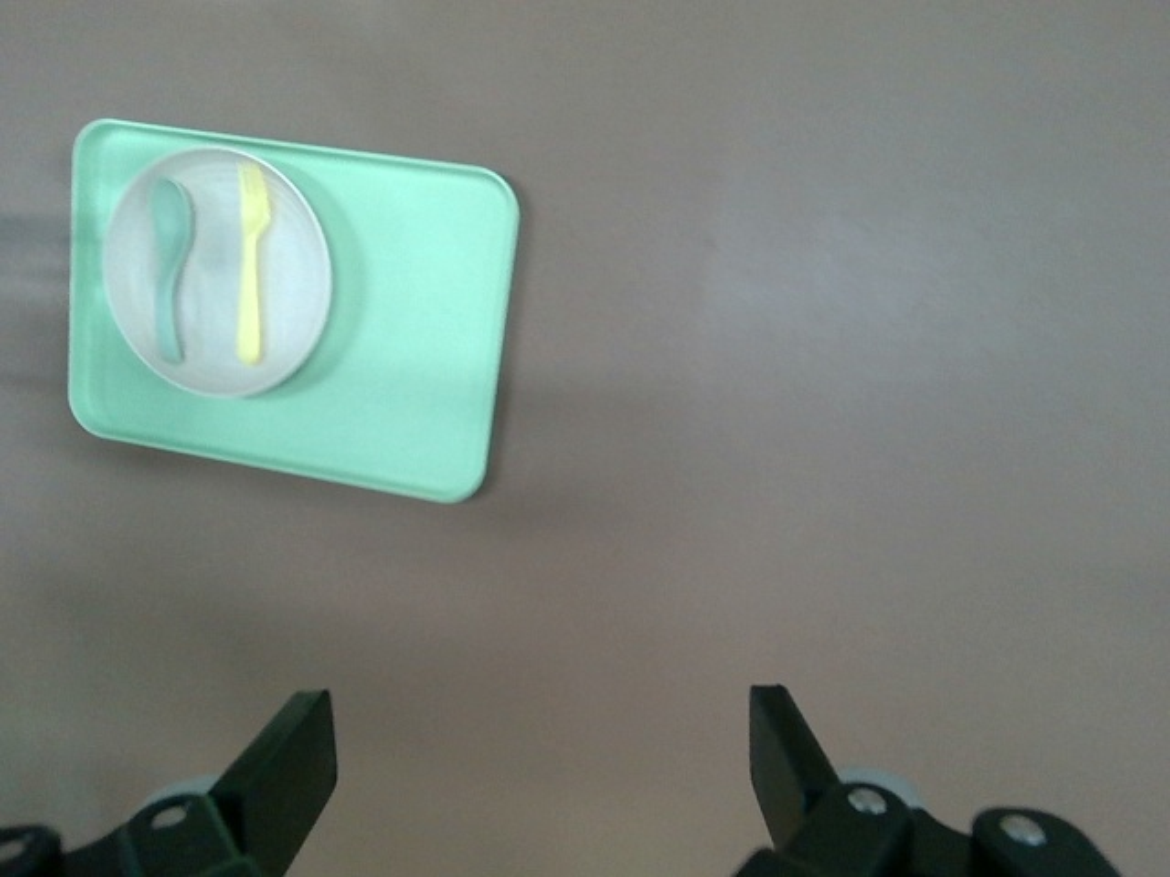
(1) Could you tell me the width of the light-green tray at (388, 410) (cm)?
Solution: Approx. 26.7 cm.
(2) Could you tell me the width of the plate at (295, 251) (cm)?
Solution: Approx. 19.0 cm.
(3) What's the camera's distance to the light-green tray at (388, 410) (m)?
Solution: Approx. 0.583 m.
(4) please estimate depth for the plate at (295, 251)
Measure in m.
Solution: Approx. 0.574 m.
